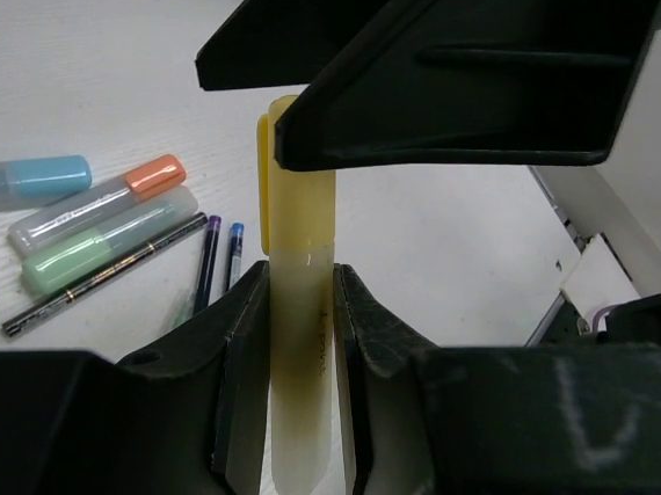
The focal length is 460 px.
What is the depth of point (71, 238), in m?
0.269
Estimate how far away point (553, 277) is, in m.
0.597
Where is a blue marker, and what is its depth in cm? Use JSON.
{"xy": [37, 181], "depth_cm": 26.8}
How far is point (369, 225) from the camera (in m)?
0.437
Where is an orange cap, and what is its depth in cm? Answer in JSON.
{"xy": [164, 173], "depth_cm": 31.7}
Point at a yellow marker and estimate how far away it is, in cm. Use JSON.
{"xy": [298, 199], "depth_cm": 12.2}
